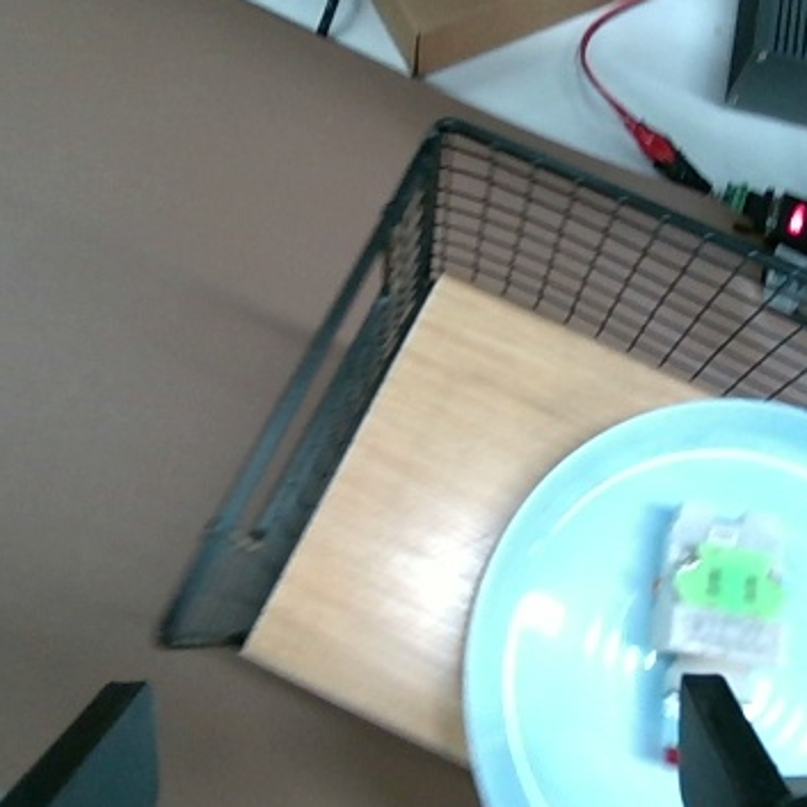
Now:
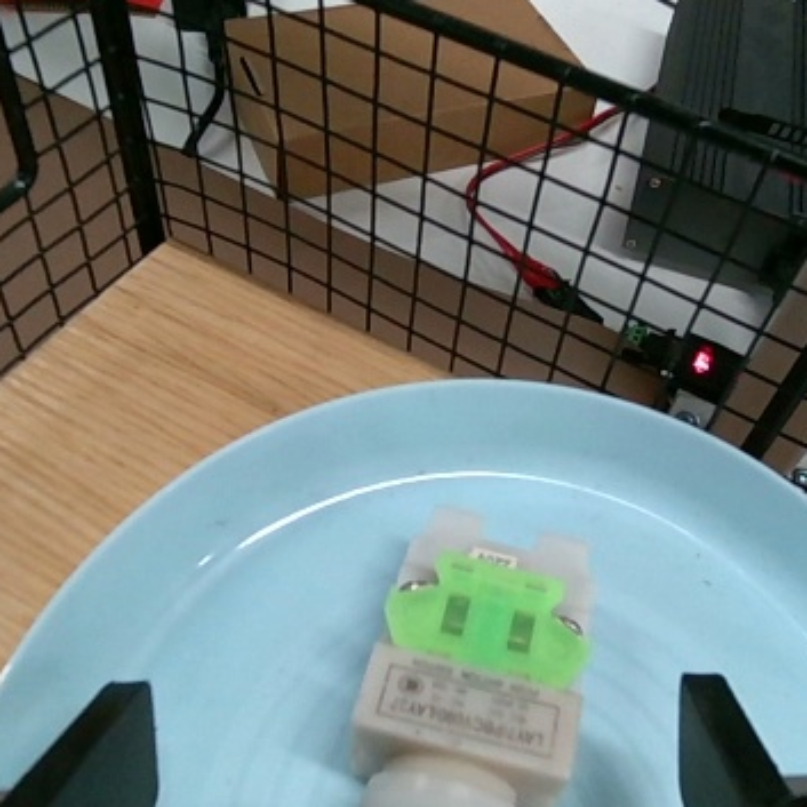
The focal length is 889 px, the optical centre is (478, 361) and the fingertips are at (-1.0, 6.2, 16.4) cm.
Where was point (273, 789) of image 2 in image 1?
[617, 659]
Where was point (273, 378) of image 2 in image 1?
[543, 387]
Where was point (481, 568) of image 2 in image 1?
[723, 548]
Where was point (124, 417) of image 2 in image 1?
[457, 429]
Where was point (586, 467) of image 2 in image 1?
[762, 442]
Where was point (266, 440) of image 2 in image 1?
[572, 460]
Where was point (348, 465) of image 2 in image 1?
[614, 457]
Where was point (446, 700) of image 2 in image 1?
[717, 632]
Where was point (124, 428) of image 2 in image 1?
[459, 438]
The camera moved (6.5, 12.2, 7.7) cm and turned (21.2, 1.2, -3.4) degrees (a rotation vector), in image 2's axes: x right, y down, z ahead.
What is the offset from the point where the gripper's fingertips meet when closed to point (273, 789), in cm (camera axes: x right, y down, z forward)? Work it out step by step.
Match in image 1: (617, 659)
Lens distortion: small
Corrected for the turn = (617, 659) rotated by (-21.2, -1.2, 3.4) degrees = (595, 1108)
Parallax in x = 595 - 273 = 322 px
Pixels from centre = 595 - 478 = 117 px
Depth = (focal length * move right - pixels from centre * move ahead) / parallax = (889 * 6.5 - 117 * 7.7) / 322 = (5778.5 - 900.9) / 322 = 4877.6 / 322 = 15.1 cm
Right of the camera = (x - centre x) * depth / focal length = (273 - 478) * 15.1 / 889 = -3.5 cm
Down from the camera = (y - centre y) * depth / focal length = (789 - 361) * 15.1 / 889 = 7.3 cm
From the fingertips = (right, down, depth) - fingertips = (-3.5, 7.3, 15.1) - (-1.0, 6.2, 16.4) = (-2.5, 1.1, -1.3) cm
Between the fingers? maybe
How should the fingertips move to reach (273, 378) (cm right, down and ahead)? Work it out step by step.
Match in image 1: (543, 387)
Lens distortion: small
Corrected for the turn = (543, 387) rotated by (-21.2, -1.2, 3.4) degrees = (517, 739)
Parallax in y = 739 - 378 = 361 px
Pixels from centre = 739 - 361 = 378 px
Depth = (focal length * move down - pixels from centre * move ahead) / parallax = (889 * 12.2 - 378 * 7.7) / 361 = (10845.8 - 2910.6) / 361 = 7935.2 / 361 = 22.0 cm
Right of the camera = (x - centre x) * depth / focal length = (273 - 478) * 22.0 / 889 = -5.1 cm
Down from the camera = (y - centre y) * depth / focal length = (378 - 361) * 22.0 / 889 = 0.4 cm
From the fingertips = (right, down, depth) - fingertips = (-5.1, 0.4, 22.0) - (-1.0, 6.2, 16.4) = (-4.1, -5.8, 5.6) cm
Between the fingers? no
